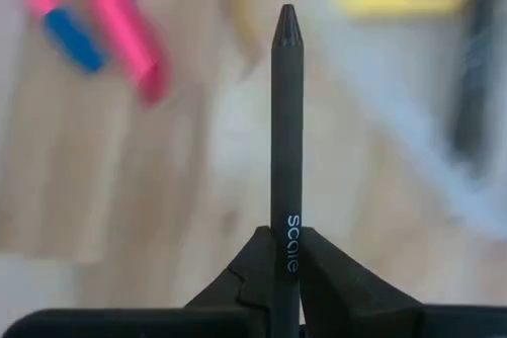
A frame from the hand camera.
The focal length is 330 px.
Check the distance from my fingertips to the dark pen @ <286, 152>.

~3.4 centimeters

